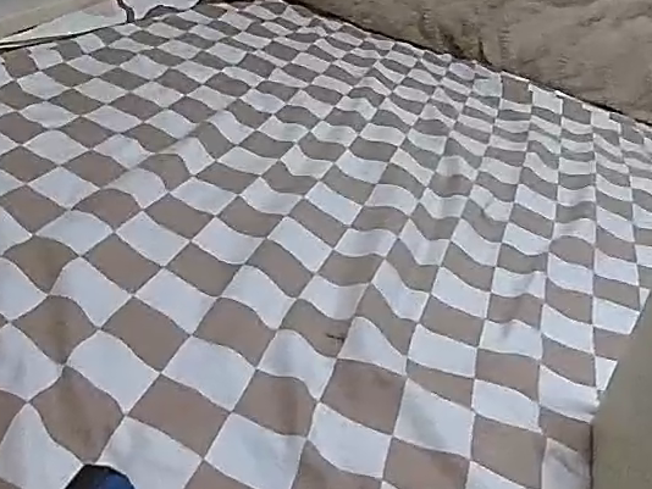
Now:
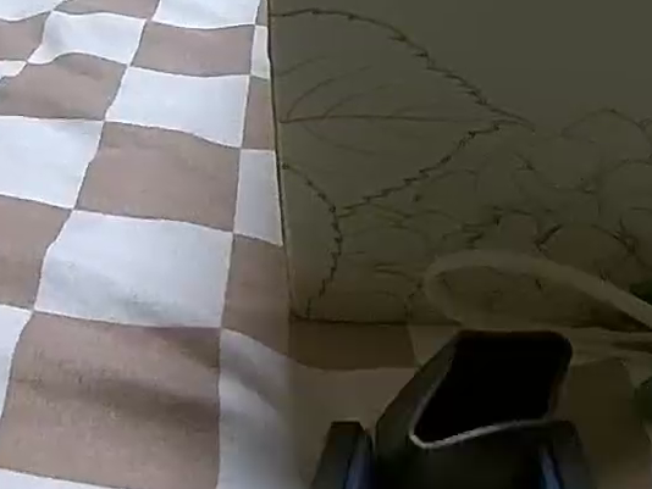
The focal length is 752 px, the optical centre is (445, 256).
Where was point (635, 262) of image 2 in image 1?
out of view
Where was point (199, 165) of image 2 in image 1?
out of view
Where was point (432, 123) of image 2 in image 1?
out of view
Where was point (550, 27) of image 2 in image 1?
out of view
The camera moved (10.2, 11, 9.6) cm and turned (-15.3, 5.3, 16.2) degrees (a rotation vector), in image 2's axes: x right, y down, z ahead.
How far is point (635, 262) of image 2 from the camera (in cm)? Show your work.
In image 1: out of view, so can't triangulate
Estimated depth ≈ 14.6 cm
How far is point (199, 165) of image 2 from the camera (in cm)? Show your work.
In image 1: out of view, so can't triangulate
Estimated depth ≈ 18.1 cm
